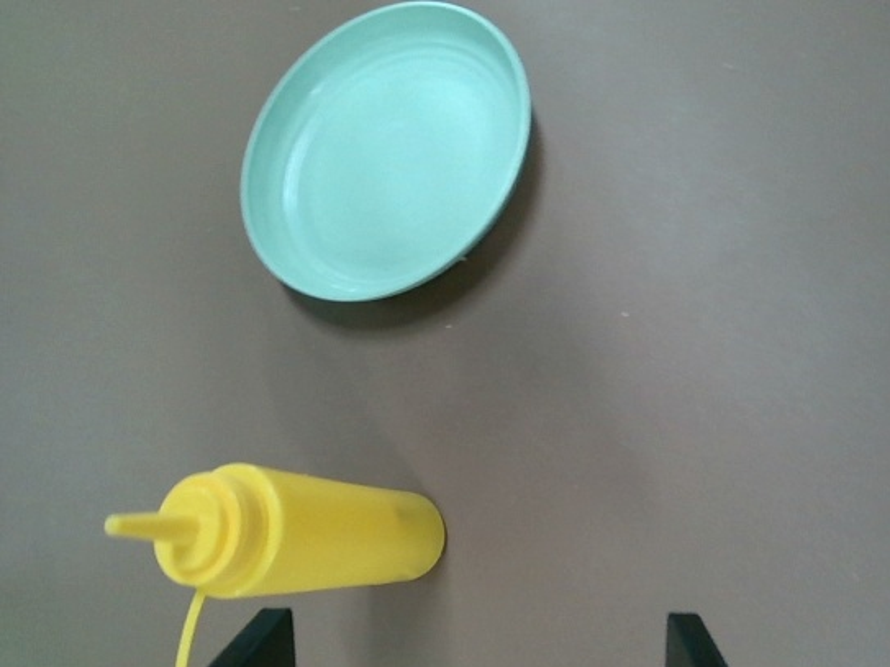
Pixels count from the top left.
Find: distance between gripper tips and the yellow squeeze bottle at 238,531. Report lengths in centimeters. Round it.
Something like 10 cm.
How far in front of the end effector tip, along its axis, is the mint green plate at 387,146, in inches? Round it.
Around 10 in forward.
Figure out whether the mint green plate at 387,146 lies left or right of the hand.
My answer: left.
